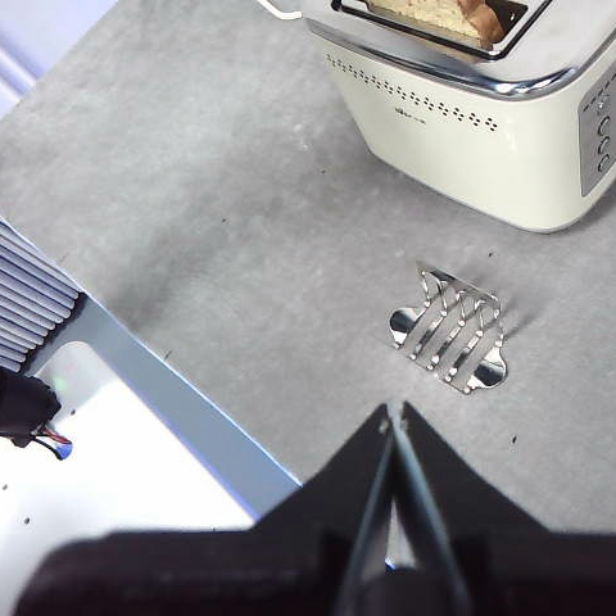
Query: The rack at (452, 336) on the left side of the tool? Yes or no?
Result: No
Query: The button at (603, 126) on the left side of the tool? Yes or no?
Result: No
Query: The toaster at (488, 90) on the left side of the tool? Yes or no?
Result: No
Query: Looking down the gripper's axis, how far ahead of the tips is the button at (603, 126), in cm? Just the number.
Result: 32.1
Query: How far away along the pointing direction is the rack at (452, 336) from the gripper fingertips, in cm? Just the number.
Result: 34.2
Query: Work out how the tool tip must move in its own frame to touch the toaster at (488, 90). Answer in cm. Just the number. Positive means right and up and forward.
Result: [5.8, 6.7, 28.2]
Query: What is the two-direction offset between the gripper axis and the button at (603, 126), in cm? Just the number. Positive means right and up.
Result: [14.6, 4.2]
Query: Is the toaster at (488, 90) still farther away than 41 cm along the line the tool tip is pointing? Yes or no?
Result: No
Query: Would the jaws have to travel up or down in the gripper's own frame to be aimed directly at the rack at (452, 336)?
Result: down
